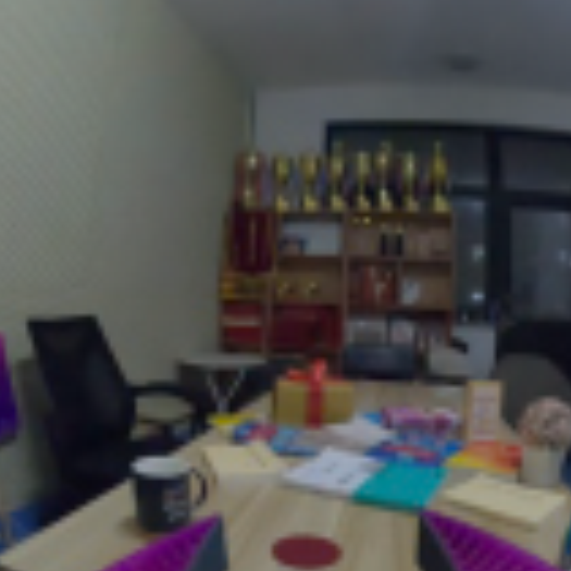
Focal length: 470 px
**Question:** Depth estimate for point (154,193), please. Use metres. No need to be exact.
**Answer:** 2.82 metres

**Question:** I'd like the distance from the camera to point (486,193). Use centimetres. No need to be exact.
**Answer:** 369 centimetres

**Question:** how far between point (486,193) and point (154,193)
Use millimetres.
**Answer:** 2623 millimetres

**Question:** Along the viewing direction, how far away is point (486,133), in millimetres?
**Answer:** 3701 millimetres

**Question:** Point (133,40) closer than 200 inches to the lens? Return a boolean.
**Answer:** true

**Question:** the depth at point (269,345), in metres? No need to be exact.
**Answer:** 3.77 metres

